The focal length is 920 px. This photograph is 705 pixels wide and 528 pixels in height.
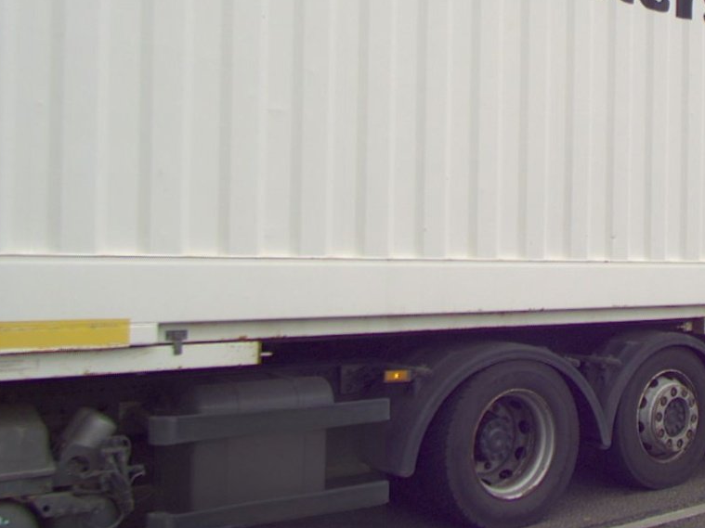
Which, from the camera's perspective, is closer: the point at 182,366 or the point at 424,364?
the point at 182,366

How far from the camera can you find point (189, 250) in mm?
4167

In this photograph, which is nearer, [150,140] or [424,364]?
[150,140]

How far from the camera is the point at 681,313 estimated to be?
5.70 m

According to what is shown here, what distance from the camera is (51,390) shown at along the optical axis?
468 centimetres

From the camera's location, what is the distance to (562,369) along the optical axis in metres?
5.12

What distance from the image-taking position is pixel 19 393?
4677 millimetres

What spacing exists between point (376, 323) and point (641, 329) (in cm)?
216

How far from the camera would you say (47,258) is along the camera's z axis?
3.91 m

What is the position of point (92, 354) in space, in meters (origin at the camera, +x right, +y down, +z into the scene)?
(-1.02, 0.36, 4.08)

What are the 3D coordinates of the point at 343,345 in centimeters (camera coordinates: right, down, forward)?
(-4, 52, 628)

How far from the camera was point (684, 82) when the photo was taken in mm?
5657

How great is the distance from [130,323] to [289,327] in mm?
740

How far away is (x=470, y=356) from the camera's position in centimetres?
502

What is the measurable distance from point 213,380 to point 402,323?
96 cm

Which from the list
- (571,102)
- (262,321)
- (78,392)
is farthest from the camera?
(571,102)

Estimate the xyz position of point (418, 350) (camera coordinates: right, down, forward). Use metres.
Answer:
(0.42, 0.51, 5.70)

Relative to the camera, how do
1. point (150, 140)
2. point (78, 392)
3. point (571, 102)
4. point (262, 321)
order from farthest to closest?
1. point (571, 102)
2. point (78, 392)
3. point (262, 321)
4. point (150, 140)

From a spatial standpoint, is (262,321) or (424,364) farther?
(424,364)

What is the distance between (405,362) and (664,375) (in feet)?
5.95

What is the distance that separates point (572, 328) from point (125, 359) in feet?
10.6

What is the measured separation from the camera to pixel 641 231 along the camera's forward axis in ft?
17.9

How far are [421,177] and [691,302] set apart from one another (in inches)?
87.3
